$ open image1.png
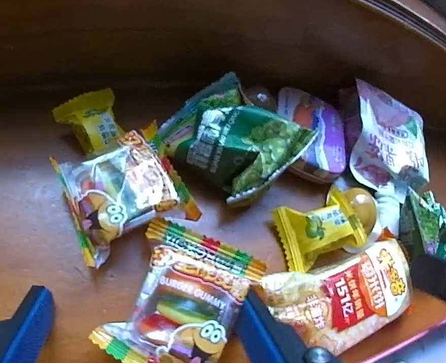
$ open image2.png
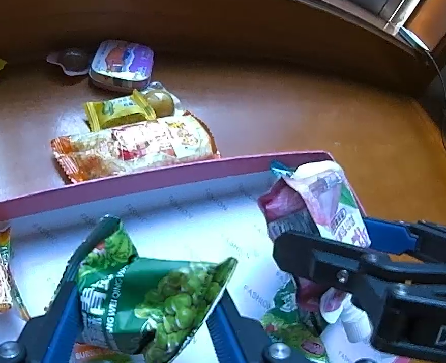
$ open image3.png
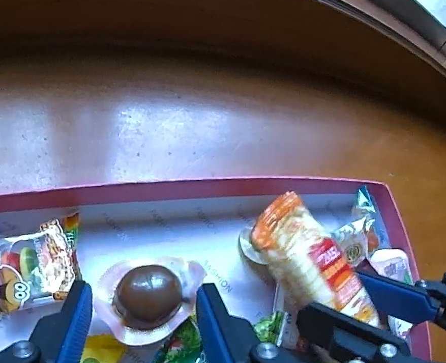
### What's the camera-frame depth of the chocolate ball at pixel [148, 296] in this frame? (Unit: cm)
12.3 centimeters

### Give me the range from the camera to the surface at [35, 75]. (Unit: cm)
30.6 centimeters

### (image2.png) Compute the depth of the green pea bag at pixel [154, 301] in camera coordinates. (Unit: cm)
10.3 centimeters

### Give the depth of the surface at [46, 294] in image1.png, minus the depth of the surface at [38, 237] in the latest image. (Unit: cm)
-10.2 centimeters

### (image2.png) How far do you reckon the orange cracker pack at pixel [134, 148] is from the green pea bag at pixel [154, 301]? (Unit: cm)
10.2 centimeters

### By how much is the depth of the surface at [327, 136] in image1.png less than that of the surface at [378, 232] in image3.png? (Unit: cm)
19.6 centimeters

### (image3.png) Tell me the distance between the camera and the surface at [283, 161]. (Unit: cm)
38.3 centimeters

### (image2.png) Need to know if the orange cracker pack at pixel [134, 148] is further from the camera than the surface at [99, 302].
yes

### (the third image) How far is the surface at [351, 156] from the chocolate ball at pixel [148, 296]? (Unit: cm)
40.5 centimeters

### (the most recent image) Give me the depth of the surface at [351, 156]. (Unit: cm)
44.8 centimeters

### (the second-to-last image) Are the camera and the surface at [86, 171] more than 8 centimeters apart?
yes

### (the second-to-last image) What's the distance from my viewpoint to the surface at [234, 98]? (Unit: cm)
26.6 centimeters

